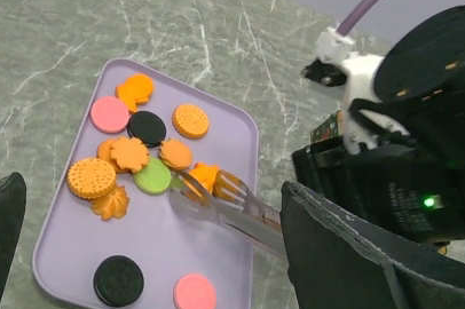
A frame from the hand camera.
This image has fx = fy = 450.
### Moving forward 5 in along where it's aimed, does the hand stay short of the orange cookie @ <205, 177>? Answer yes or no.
Yes.

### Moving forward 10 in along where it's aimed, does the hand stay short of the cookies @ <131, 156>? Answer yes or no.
No.

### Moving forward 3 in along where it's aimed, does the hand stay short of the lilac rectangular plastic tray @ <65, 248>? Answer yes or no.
Yes.

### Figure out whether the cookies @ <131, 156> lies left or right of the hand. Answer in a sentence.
From the hand's current position, the cookies @ <131, 156> is to the left.

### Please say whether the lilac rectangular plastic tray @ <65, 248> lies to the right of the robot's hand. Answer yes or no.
No.

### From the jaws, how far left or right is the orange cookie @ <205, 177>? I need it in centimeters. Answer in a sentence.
The left/right displacement of the orange cookie @ <205, 177> relative to the tool tip is 4.4 cm right.

